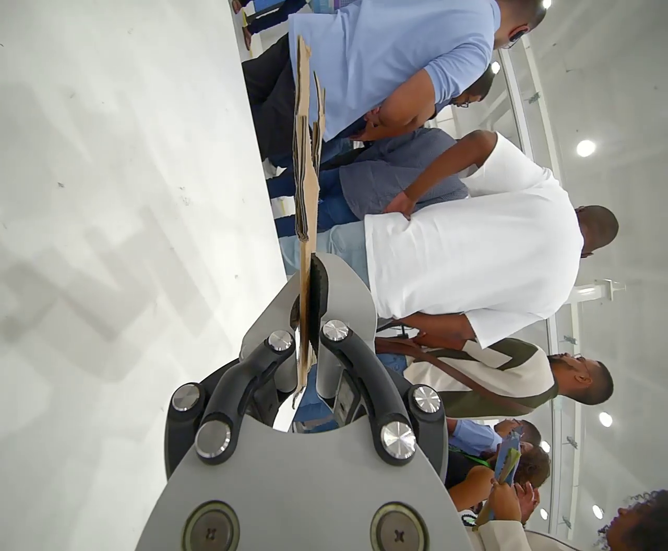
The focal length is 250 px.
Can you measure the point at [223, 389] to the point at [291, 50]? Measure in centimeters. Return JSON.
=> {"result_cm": 116.2}
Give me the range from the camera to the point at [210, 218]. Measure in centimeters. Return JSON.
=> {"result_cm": 35.7}
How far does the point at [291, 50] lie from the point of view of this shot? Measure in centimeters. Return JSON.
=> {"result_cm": 87.6}
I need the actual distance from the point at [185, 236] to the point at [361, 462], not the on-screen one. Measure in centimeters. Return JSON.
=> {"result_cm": 31.0}
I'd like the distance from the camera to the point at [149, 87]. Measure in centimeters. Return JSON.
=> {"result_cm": 28.1}
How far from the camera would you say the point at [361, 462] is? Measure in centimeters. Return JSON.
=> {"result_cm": 5.5}
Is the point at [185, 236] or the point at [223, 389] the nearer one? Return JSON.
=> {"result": "point at [223, 389]"}
